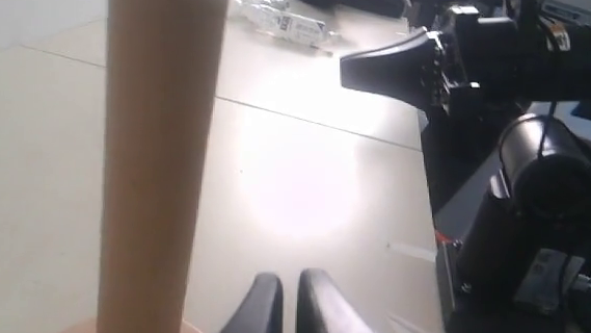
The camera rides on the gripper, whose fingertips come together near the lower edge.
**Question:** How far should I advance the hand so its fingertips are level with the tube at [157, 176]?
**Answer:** The tube at [157, 176] is 4.7 inches ahead.

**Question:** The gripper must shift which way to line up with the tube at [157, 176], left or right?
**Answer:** The answer is left.

